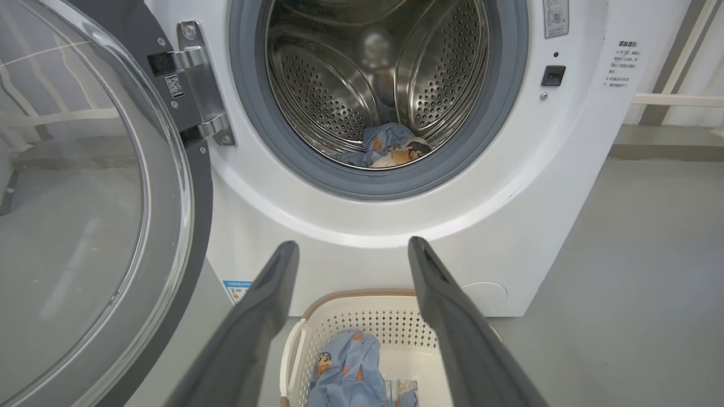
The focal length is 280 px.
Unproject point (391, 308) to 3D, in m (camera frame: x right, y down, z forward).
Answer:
(0.051, 0.192, 0.484)

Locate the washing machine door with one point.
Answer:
(85, 197)

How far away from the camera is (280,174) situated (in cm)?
39.6

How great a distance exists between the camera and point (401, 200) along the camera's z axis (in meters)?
0.417

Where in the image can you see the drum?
(339, 85)

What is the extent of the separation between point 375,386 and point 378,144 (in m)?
0.447

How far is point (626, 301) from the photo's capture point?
1.880ft

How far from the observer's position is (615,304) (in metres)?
0.570

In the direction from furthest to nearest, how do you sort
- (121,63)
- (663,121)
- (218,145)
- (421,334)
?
(663,121)
(421,334)
(218,145)
(121,63)

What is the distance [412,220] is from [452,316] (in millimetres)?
369

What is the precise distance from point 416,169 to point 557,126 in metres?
0.181

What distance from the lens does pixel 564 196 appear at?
381 mm

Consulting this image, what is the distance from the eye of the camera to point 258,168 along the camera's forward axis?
391 millimetres

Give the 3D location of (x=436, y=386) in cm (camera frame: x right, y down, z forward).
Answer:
(12.7, 31.9, 46.4)

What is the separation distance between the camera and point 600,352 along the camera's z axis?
0.492 metres

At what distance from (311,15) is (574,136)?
19.90 inches

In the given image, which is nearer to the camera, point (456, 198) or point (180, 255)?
point (180, 255)

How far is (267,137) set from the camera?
14.22 inches

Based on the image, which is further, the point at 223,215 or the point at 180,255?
the point at 223,215
